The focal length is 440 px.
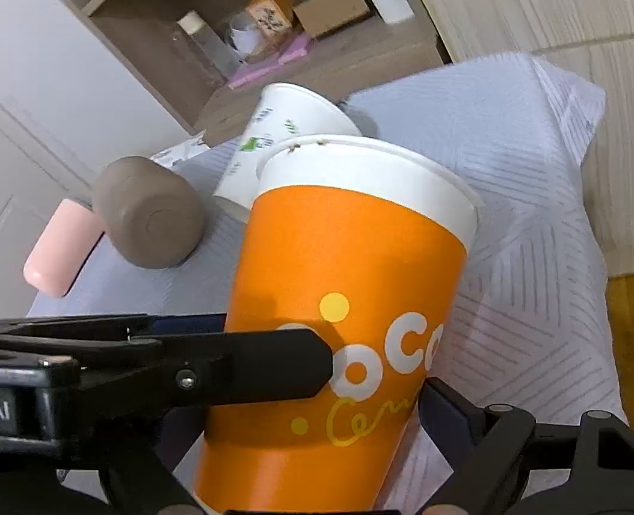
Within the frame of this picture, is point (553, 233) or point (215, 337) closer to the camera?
point (215, 337)

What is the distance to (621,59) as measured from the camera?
42.6 cm

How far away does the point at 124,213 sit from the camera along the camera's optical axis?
295 mm

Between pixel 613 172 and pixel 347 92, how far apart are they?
1.392 ft

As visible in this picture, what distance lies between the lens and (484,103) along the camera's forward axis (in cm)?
26.2

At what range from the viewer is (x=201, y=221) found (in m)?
0.329

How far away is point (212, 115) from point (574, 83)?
645mm

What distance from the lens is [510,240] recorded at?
0.194 m

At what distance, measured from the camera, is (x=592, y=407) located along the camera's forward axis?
132mm

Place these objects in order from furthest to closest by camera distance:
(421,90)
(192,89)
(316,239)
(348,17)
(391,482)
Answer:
(192,89) → (348,17) → (421,90) → (391,482) → (316,239)

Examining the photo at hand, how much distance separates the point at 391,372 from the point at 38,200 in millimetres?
1537

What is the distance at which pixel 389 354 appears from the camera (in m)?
0.125

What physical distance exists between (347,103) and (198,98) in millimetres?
560

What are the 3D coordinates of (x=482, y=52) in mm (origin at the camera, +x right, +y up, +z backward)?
(206, 259, -492)

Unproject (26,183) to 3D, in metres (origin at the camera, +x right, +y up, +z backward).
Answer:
(-0.968, 0.262, -1.262)

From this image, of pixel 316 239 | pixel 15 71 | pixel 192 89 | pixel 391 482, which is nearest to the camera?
pixel 316 239

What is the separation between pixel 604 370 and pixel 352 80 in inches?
22.11

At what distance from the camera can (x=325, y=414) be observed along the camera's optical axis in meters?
0.118

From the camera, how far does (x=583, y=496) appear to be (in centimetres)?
5.4

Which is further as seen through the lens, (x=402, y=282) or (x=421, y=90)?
(x=421, y=90)

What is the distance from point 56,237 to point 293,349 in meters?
0.419

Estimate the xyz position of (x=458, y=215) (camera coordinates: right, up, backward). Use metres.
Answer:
(0.040, 0.012, -0.125)

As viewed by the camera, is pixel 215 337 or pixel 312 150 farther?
pixel 312 150
